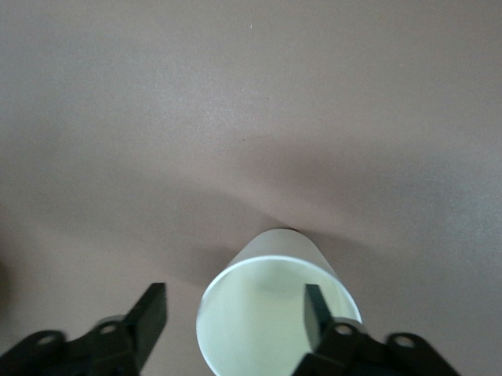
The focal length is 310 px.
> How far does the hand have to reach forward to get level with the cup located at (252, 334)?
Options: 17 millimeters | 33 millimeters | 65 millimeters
17 millimeters
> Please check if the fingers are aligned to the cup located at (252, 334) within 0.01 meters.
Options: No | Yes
No
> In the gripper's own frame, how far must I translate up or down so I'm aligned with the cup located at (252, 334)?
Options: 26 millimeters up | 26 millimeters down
26 millimeters down
